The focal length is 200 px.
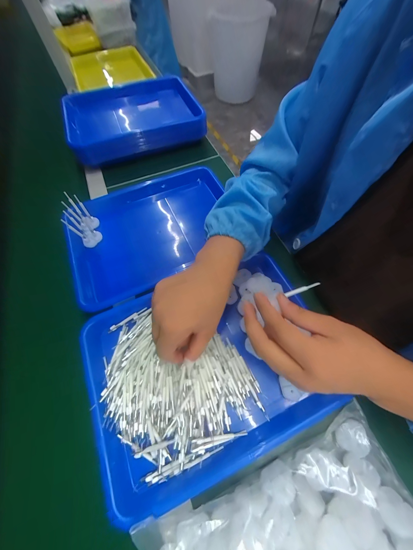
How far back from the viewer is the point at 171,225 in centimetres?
42.0

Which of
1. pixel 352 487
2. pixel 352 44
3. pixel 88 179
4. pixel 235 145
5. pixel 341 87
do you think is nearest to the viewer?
pixel 352 44

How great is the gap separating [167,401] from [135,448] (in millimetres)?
67

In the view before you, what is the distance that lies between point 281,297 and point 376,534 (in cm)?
25.6

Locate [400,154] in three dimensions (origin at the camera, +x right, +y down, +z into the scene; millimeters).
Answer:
(169, -105, 177)

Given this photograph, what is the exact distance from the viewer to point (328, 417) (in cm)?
25.7

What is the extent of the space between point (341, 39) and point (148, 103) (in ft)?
1.774

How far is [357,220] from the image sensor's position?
8.86 inches

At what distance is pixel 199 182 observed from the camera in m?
0.473

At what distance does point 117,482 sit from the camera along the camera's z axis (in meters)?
0.241

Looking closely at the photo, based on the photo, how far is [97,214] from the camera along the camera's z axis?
1.387 ft

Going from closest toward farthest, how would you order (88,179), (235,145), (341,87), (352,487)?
(341,87) < (352,487) < (88,179) < (235,145)

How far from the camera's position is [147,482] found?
0.789 ft

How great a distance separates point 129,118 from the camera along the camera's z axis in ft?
1.823

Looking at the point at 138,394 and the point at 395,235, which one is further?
the point at 138,394

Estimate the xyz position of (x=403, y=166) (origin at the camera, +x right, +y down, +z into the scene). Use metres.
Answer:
(0.172, -0.095, 0.177)

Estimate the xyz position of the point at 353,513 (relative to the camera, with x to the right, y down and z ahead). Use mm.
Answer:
(155, 252, 214)

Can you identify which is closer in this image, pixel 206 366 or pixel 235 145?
pixel 206 366

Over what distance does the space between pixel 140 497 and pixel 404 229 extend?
15.81 inches

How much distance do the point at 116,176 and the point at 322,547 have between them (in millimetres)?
682

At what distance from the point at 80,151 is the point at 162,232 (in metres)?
0.271

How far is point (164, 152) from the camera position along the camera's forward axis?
53.6 centimetres

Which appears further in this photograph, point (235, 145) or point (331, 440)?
point (235, 145)
